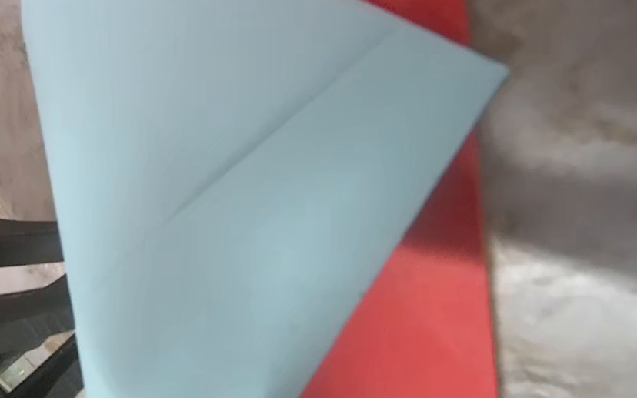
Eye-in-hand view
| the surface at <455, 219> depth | 112 mm |
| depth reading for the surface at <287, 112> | 98 mm |
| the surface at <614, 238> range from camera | 103 mm |
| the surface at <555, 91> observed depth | 95 mm |
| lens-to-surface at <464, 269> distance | 117 mm |
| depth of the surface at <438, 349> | 130 mm |
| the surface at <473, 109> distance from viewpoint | 99 mm |
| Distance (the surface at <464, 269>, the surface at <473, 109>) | 32 mm |
